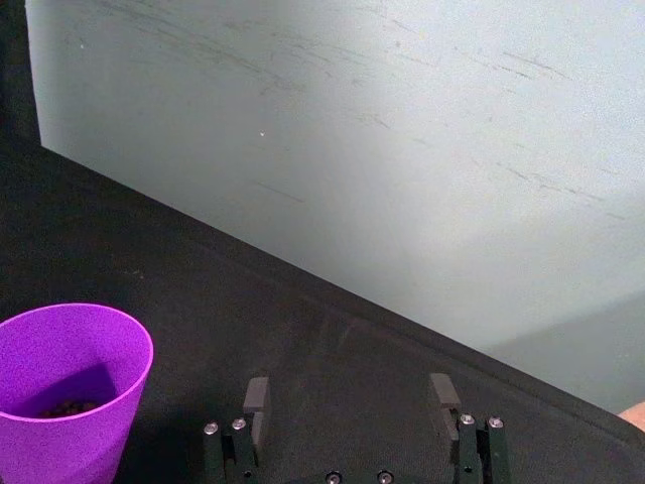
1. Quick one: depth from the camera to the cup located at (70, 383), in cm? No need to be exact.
20 cm.
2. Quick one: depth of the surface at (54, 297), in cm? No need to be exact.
30 cm.
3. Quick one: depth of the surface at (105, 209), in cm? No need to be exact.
41 cm.
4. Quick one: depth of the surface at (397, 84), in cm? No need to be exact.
61 cm.
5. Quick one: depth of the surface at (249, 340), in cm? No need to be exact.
32 cm.
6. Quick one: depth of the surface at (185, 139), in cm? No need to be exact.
77 cm.
